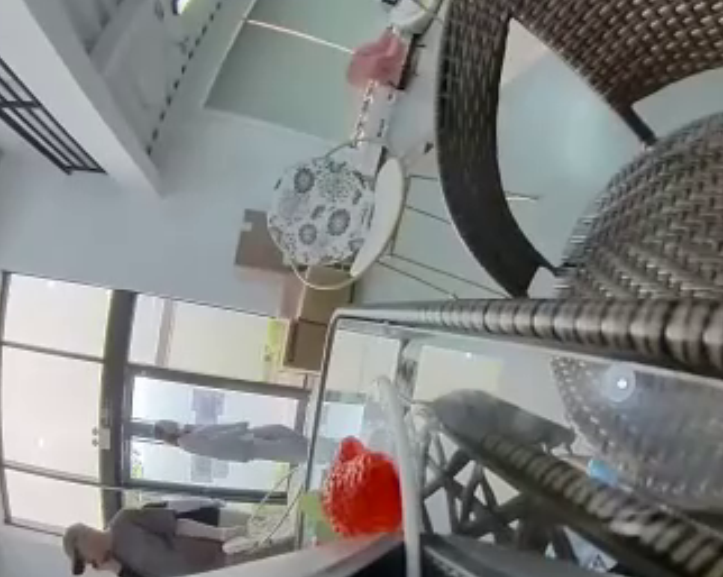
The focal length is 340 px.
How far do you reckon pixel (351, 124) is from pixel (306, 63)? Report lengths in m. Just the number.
0.912
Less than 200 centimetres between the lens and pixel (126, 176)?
no
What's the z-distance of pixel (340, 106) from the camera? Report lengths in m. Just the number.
3.708
